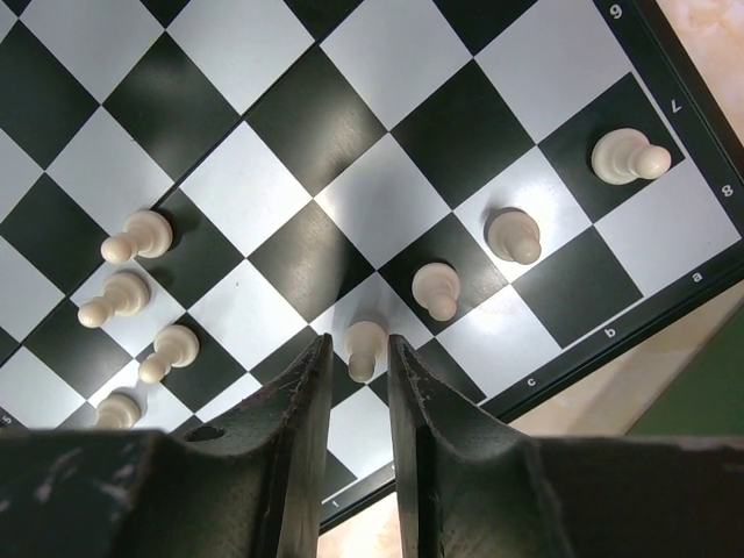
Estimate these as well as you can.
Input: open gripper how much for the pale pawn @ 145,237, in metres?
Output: approximately 0.021 metres
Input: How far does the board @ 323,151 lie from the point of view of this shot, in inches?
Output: approximately 5.6 inches
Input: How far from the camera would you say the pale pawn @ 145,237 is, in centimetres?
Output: approximately 14.4 centimetres
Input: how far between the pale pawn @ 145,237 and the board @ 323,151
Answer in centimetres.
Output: approximately 6.3 centimetres
